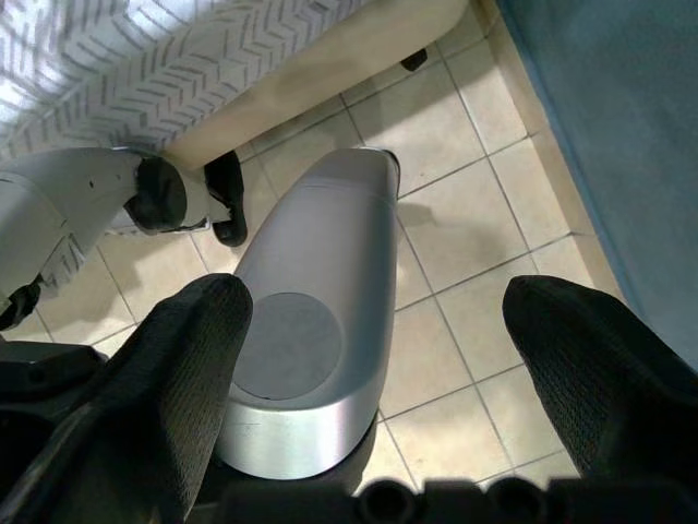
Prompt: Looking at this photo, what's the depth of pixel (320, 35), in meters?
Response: 0.480 m.

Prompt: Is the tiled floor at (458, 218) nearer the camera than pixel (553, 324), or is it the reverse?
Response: Pixel (553, 324) is closer to the camera.

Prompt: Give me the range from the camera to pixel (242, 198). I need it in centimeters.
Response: 76.2 cm.

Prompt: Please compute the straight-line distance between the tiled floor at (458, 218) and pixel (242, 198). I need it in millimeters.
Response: Just about 359 mm.

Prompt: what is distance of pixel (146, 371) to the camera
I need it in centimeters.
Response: 6.5 cm from the camera.

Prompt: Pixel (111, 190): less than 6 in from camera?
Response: no

